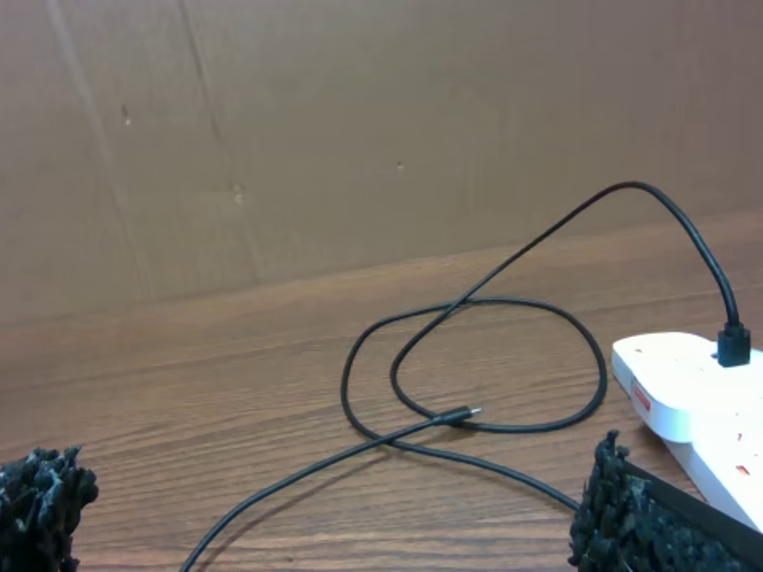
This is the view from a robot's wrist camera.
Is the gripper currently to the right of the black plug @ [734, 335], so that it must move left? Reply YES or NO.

NO.

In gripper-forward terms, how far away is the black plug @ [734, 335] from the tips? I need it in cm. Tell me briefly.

Around 16.7 centimeters forward.

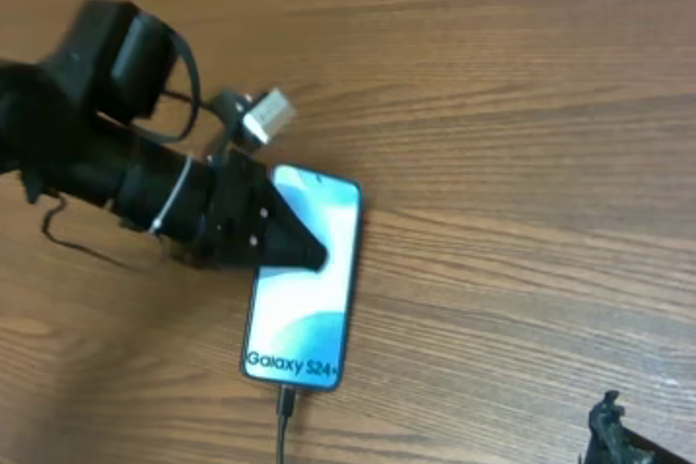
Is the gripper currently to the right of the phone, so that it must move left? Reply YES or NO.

NO.

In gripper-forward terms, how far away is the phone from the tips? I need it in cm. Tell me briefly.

Around 32.5 centimeters forward.

